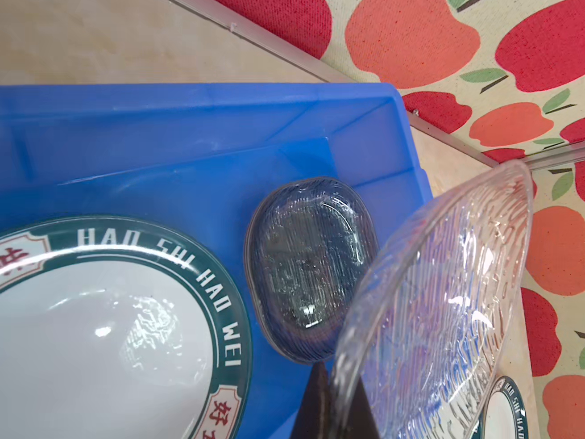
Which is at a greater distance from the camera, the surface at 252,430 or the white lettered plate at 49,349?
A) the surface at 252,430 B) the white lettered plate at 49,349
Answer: A) the surface at 252,430
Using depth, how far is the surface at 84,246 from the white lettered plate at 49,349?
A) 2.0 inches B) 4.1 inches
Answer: A) 2.0 inches
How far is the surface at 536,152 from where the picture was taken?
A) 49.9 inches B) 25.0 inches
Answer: B) 25.0 inches
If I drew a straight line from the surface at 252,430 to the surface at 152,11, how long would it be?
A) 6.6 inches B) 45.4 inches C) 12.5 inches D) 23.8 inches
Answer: C) 12.5 inches
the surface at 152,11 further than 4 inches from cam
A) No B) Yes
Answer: B) Yes
